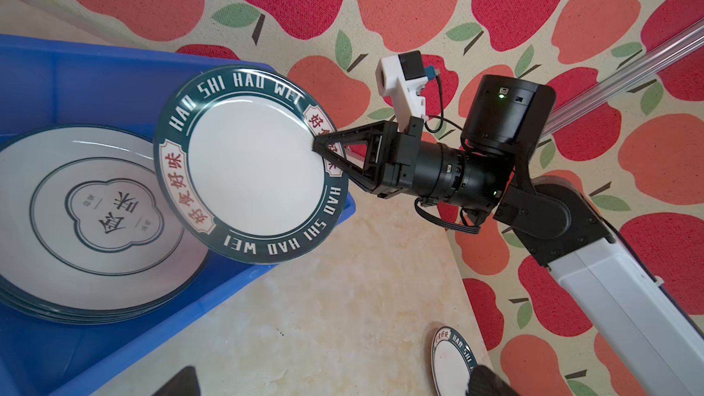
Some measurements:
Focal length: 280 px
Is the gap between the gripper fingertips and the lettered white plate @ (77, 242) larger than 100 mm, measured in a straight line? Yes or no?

yes

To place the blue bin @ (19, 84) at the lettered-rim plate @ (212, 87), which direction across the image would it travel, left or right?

right

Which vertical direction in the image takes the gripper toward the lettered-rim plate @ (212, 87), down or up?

up

